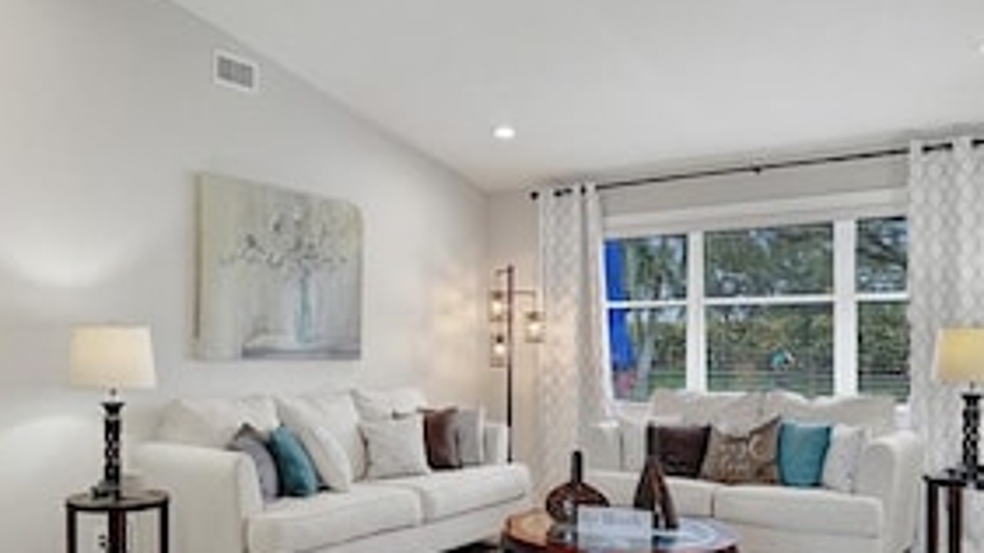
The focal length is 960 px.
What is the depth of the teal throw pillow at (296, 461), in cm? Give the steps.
Edge pixels: (282, 425), (303, 498)
Physical span ≈ 37.1 cm
Span in pixels = √((303 − 282)² + (498 − 425)²) = 76 px
Depth = focal length × physical span / span in pixels = 960 × 37.1 / 76 = 468.6 cm
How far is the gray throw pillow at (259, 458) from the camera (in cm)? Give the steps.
Edge pixels: (238, 428), (284, 494)
Physical span ≈ 39.0 cm
Span in pixels = √((284 − 238)² + (494 − 428)²) = 80 px
Depth = focal length × physical span / span in pixels = 960 × 39.0 / 80 = 468.0 cm
